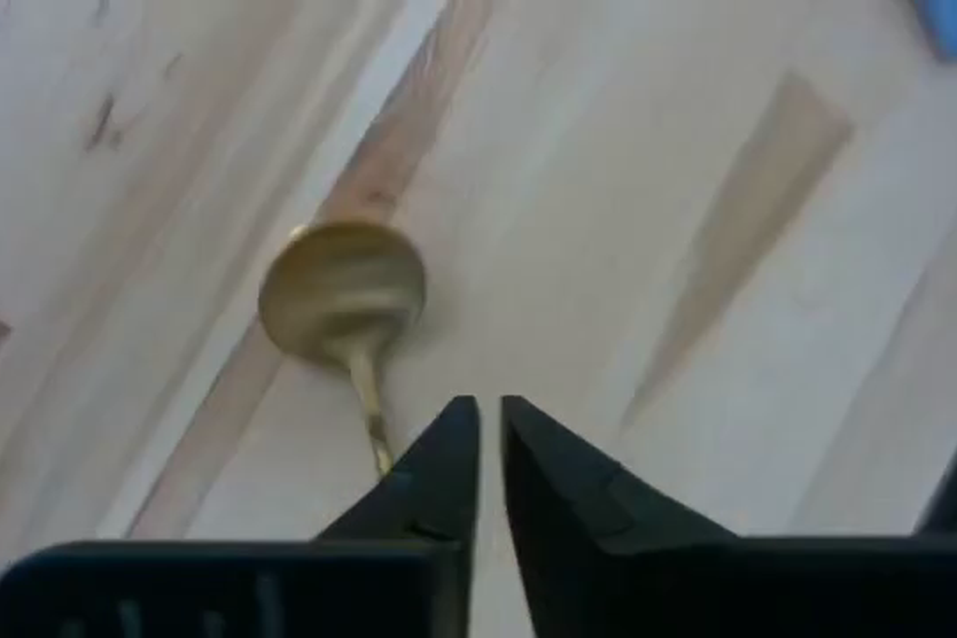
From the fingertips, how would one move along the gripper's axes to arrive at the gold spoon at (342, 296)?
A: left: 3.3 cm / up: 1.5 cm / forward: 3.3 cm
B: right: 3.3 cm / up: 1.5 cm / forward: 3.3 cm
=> A
